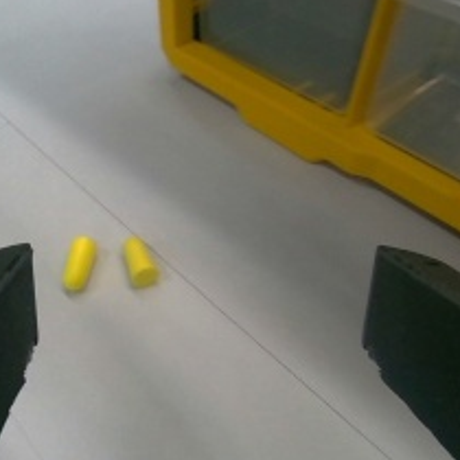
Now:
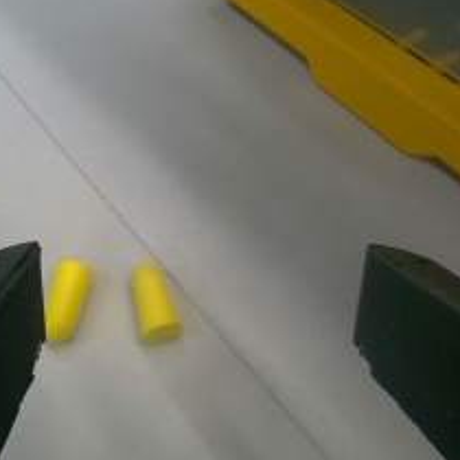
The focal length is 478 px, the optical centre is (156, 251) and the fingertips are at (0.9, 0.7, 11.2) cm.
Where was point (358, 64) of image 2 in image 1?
[269, 106]
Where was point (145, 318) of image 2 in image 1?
[133, 267]
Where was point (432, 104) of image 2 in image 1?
[316, 125]
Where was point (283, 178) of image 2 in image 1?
[225, 183]
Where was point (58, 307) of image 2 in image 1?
[73, 266]
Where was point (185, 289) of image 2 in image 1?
[160, 254]
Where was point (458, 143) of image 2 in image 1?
[334, 147]
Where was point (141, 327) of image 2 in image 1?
[130, 277]
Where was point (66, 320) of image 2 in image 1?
[80, 276]
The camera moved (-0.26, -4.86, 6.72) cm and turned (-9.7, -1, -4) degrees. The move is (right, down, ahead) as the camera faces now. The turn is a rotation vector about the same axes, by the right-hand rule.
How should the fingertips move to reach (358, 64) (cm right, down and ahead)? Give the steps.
Match in image 1: (269, 106)
Lens distortion: small
Without the rotation = (269, 106) rotated by (9.7, 1, 4) degrees = (299, 20)
Shift in x = 299 - 358 = -59 px
Pixels from centre = 299 - 156 = 143 px
Depth = (focal length * move right - pixels from centre * move ahead) / shift = (478 * (-0.26) - 143 * 6.72) / (-59) = (-124.28 - 960.96) / (-59) = -1085.24 / (-59) = 18.4 cm
Right of the camera = (x - centre x) * depth / focal length = (358 - 156) * 18.4 / 478 = 7.8 cm
Down from the camera = (y - centre y) * depth / focal length = (64 - 251) * 18.4 / 478 = -7.2 cm
From the fingertips = (right, down, depth) - fingertips = (7.8, -7.2, 18.4) - (0.9, 0.7, 11.2) = (6.9, -7.9, 7.2) cm
Would closing now pinch that exact spot? no
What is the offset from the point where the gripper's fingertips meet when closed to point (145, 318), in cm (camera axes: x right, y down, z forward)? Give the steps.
Match in image 1: (133, 267)
Lens distortion: small
Without the rotation = (133, 267) rotated by (9.7, 1, 4) degrees = (143, 184)
Shift in y = 184 - 318 = -134 px
Pixels from centre = 184 - 251 = -67 px
Depth = (focal length * move down - pixels from centre * move ahead) / shift = (478 * (-4.86) - (-67) * 6.72) / (-134) = (-2323.08 - (-450.24)) / (-134) = -1872.84 / (-134) = 14.0 cm
Right of the camera = (x - centre x) * depth / focal length = (145 - 156) * 14.0 / 478 = -0.3 cm
Down from the camera = (y - centre y) * depth / focal length = (318 - 251) * 14.0 / 478 = 2.0 cm
From the fingertips = (right, down, depth) - fingertips = (-0.3, 2.0, 14.0) - (0.9, 0.7, 11.2) = (-1.2, 1.3, 2.8) cm
Would closing now pinch that exact spot? no
